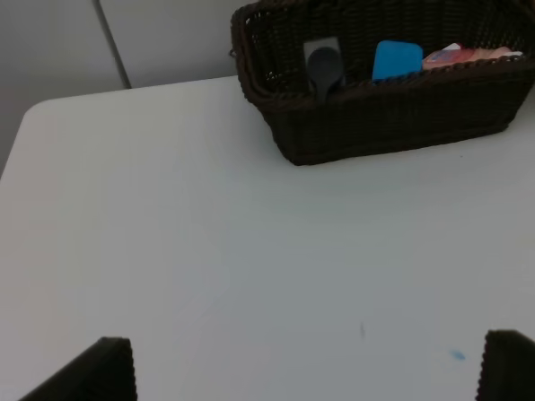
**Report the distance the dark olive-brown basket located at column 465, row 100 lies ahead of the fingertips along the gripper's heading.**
16.0in

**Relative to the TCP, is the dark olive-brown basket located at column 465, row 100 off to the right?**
yes

